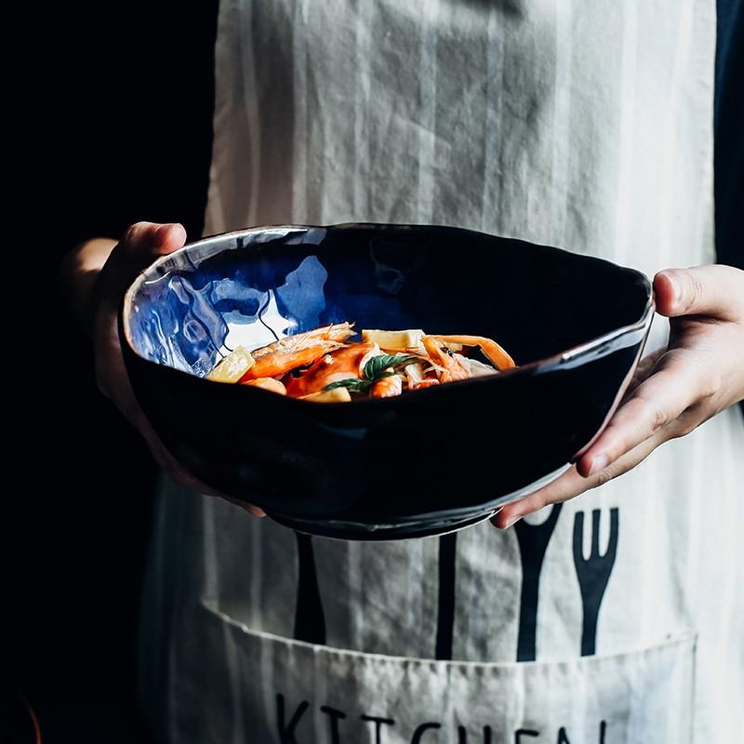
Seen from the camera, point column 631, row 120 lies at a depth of 814 mm.
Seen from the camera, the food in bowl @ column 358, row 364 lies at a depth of 660 mm.
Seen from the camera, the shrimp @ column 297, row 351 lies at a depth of 696 mm.
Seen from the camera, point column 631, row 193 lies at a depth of 820 mm.
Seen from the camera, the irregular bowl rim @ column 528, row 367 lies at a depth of 530 mm.
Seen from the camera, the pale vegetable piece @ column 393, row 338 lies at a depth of 704 mm.
